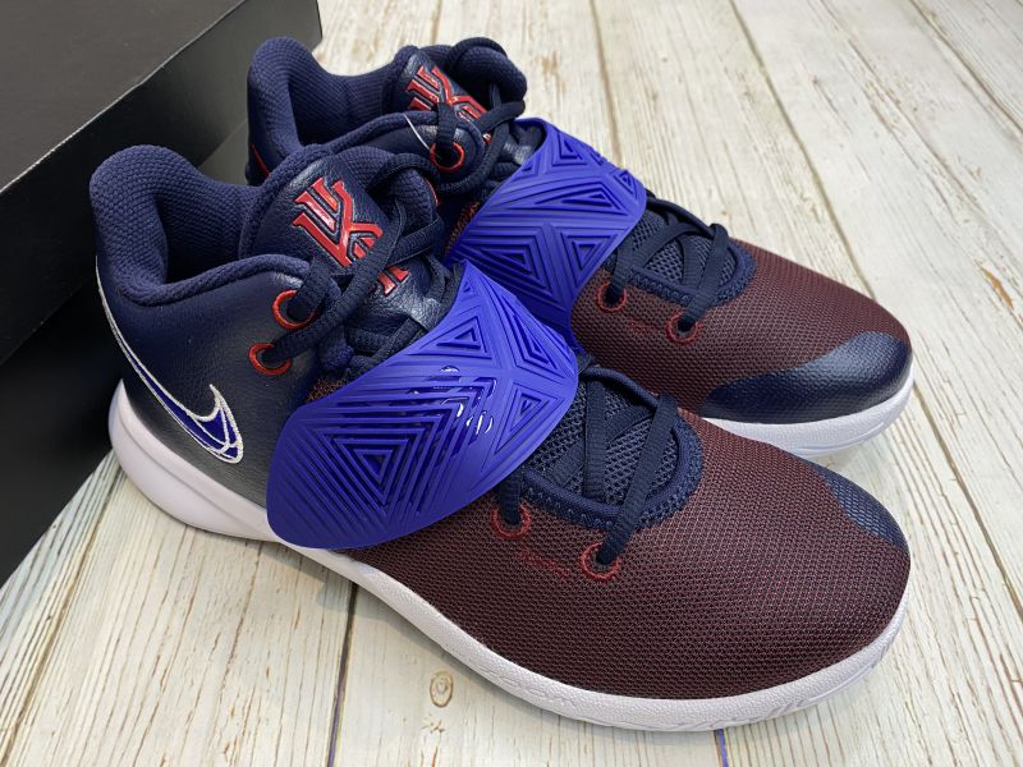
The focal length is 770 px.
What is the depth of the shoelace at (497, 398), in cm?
22.3
